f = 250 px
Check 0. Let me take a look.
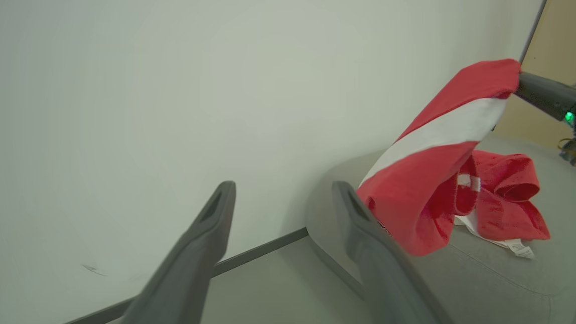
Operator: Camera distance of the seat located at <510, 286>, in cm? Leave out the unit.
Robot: 38.6
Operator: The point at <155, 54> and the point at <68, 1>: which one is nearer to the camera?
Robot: point at <68, 1>
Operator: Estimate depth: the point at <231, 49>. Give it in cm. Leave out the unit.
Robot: 48.5
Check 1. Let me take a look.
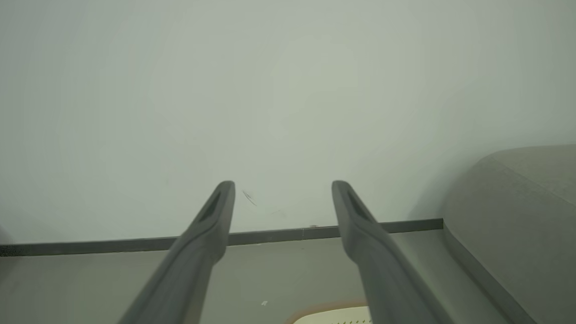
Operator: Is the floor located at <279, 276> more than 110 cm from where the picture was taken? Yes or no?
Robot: no
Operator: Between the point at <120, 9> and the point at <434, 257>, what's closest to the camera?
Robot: point at <120, 9>
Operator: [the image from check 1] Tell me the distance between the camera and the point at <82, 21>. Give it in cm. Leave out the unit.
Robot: 43.3
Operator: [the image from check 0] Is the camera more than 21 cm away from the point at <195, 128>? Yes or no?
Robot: yes
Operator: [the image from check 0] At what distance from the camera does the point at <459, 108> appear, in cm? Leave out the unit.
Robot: 20.6
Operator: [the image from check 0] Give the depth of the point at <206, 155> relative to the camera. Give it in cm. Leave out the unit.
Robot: 55.7
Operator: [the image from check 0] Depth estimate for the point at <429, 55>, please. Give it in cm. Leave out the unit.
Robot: 88.3
